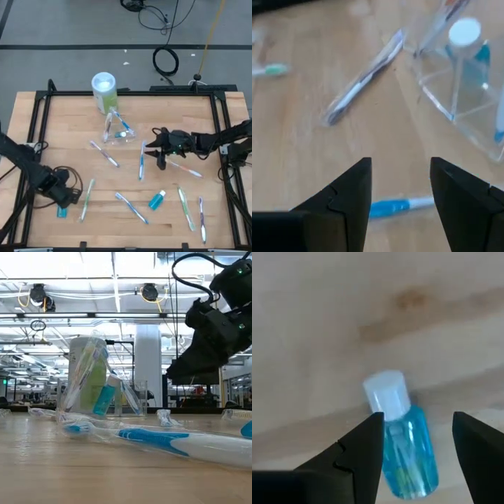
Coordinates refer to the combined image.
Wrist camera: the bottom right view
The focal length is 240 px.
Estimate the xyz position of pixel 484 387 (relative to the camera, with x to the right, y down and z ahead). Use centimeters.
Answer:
(6.8, 0.6, 14.7)

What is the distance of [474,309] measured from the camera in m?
0.126

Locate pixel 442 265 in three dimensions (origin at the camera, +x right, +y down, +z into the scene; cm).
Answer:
(3.2, -5.6, 11.6)

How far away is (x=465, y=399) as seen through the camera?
15.1 cm

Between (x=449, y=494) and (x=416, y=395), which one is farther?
(x=449, y=494)

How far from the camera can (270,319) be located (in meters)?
0.128

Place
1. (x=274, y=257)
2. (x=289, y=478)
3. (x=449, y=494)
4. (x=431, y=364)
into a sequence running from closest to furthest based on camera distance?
(x=289, y=478)
(x=274, y=257)
(x=431, y=364)
(x=449, y=494)

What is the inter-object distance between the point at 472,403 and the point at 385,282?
3.68 inches

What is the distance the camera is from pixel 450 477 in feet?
0.605

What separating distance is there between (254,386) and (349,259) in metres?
0.091

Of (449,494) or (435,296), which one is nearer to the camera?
(435,296)

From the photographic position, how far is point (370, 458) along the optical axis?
0.077 metres

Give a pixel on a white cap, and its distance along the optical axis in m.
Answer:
(389,395), 0.131 m

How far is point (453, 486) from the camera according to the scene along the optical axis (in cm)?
19.0

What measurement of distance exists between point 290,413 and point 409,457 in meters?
0.080

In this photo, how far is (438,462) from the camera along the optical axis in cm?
17.7

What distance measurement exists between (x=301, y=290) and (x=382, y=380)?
0.062m

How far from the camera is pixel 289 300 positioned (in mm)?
124
